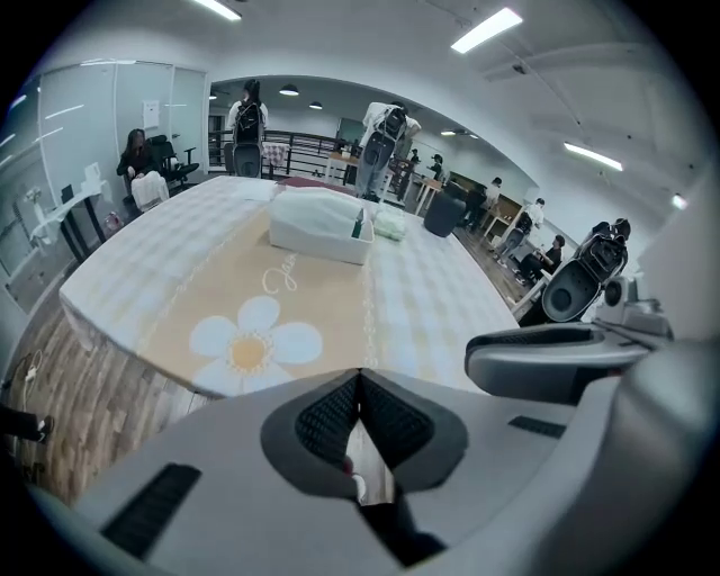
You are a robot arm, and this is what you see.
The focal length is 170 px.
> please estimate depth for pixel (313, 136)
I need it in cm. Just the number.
290.2
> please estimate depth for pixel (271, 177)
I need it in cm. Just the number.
264.0
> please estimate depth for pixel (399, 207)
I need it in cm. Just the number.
329.6
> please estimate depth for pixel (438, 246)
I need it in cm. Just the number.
58.1
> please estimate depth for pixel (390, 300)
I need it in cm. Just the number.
31.4
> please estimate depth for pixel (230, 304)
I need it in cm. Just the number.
21.4
